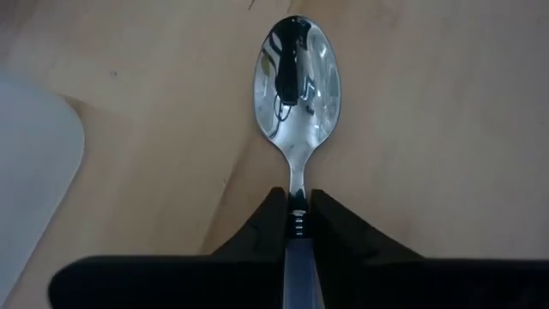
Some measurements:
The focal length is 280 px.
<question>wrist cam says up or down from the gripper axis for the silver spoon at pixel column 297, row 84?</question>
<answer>Up</answer>
